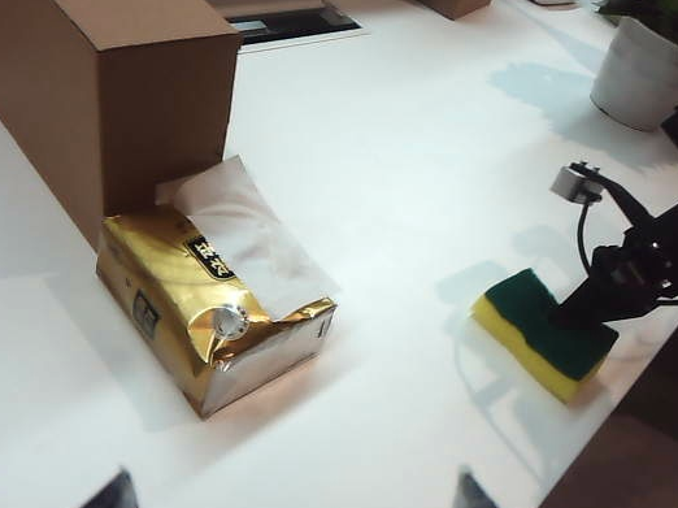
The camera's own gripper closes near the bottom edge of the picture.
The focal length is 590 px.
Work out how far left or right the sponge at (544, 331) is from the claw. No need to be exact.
16 cm right to line up with the sponge at (544, 331).

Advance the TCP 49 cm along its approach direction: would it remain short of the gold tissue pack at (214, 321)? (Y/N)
N

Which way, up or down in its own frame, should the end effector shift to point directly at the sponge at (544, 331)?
To aim directly at the sponge at (544, 331), the end effector must shift, in its own frame, down.

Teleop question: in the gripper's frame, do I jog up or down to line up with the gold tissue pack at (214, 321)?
In the end effector's frame, pointing straight at the gold tissue pack at (214, 321) requires the gripper to move down.

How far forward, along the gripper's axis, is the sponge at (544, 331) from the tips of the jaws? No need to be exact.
Looks like 33 cm.

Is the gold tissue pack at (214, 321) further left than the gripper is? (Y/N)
Y

